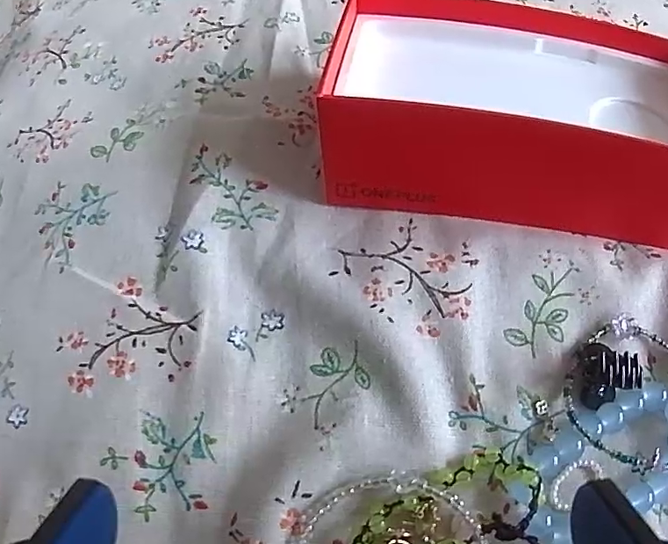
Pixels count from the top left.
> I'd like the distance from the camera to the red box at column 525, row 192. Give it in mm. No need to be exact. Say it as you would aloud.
Two hundred one millimetres
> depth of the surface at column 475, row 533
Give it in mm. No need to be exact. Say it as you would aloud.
One hundred fifty-four millimetres
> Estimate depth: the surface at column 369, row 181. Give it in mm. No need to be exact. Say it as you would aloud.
Two hundred thirteen millimetres
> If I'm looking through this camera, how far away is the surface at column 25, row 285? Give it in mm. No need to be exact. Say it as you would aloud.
Two hundred fourteen millimetres
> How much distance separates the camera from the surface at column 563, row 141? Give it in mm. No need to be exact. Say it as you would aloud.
One hundred seventy-eight millimetres
